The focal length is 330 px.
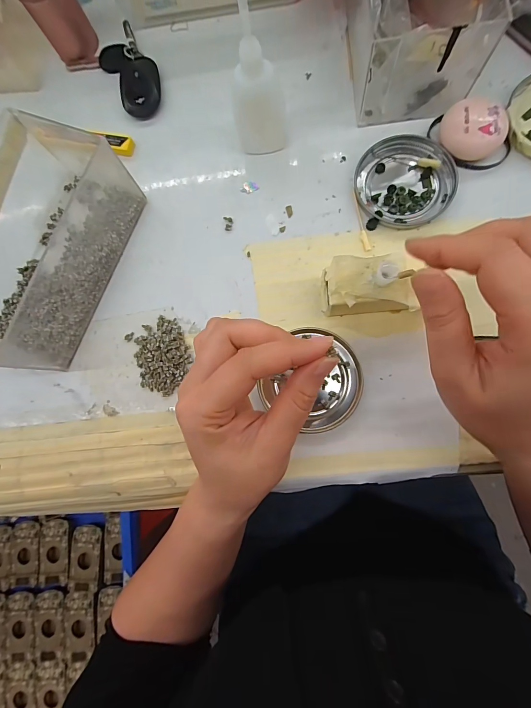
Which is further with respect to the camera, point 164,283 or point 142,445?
point 164,283

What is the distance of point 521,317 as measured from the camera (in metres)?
0.14

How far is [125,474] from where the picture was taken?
0.861 ft

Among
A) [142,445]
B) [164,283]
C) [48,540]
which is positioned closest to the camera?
[142,445]

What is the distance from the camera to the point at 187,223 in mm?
295

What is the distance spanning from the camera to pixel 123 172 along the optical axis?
268 mm

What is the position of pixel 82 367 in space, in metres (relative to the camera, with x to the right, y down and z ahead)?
(-0.162, 0.012, 0.288)

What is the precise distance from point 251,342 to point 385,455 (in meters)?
0.15

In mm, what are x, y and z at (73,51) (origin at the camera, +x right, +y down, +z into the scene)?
(-191, -301, 324)

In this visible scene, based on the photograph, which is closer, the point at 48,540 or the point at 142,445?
the point at 142,445

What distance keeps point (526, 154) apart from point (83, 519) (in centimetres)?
73.3

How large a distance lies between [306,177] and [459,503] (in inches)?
14.93

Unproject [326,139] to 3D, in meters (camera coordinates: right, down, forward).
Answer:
(0.054, -0.191, 0.291)

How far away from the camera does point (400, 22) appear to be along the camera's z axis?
0.813 feet

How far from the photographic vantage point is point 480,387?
15.7 cm

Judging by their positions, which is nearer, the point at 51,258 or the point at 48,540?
the point at 51,258

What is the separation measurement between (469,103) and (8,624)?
900 millimetres

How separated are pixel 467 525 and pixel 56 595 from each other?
617mm

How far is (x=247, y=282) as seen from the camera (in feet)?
0.92

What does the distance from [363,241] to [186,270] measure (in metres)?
0.15

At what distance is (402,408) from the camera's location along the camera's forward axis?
0.820 feet

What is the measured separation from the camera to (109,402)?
0.28m

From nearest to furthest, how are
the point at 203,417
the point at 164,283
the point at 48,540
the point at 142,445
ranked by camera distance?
the point at 203,417, the point at 142,445, the point at 164,283, the point at 48,540
